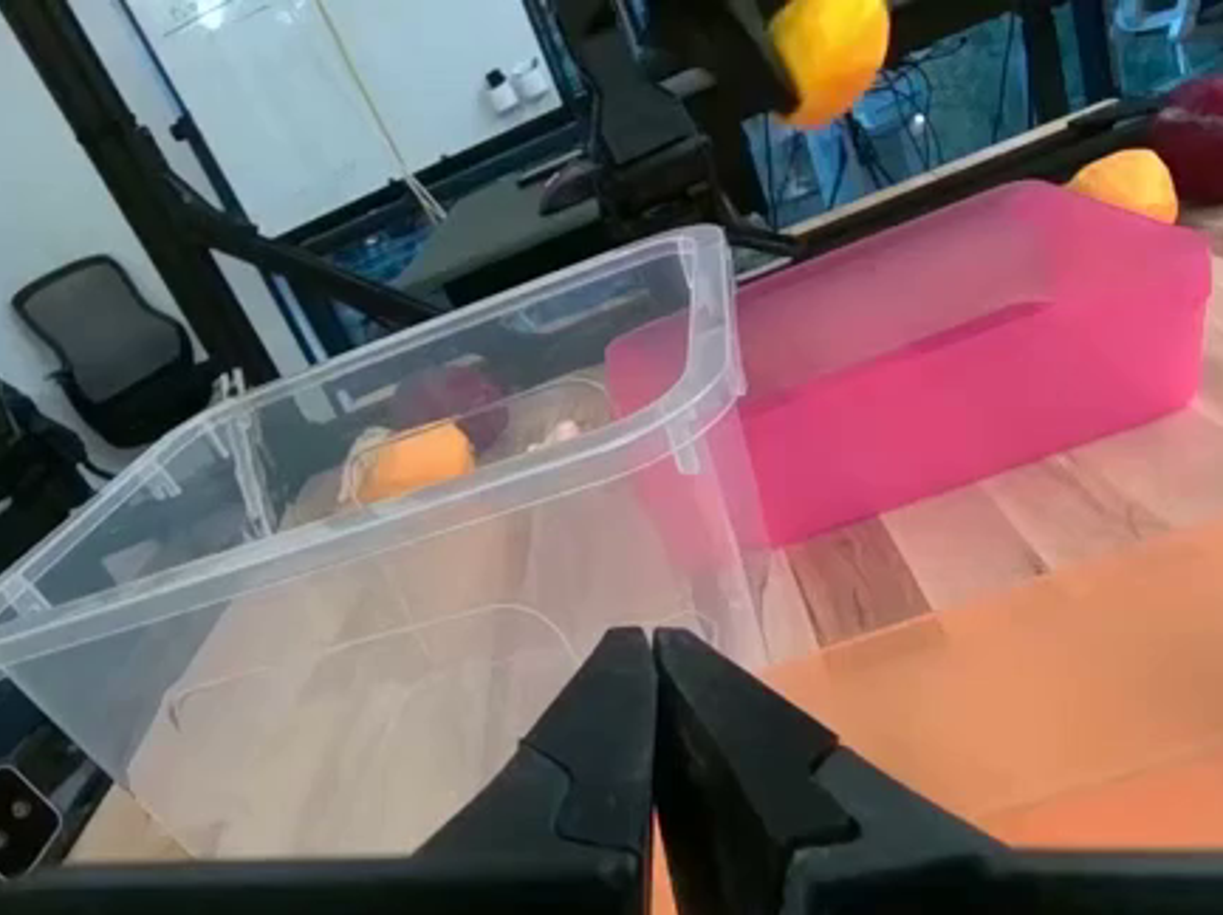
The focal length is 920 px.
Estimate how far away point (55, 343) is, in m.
3.241
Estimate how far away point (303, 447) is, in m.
0.410
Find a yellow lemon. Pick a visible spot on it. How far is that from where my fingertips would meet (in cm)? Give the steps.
Where the fingertips would meet: pixel (666, 669), depth ≈ 10.9 cm
Yellow lemon: pixel (826, 55), depth ≈ 41.9 cm
Ahead = object depth - fingertip depth = 41.9 - 10.9 = 31.0 cm
Right of the fingertips ≈ 10.3 cm
Down from the fingertips ≈ -22.8 cm
Straight-line distance = √(ahead² + right² + down²) = √(31.0² + 10.3² + (-22.8)²) = 39.8 cm
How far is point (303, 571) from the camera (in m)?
0.231
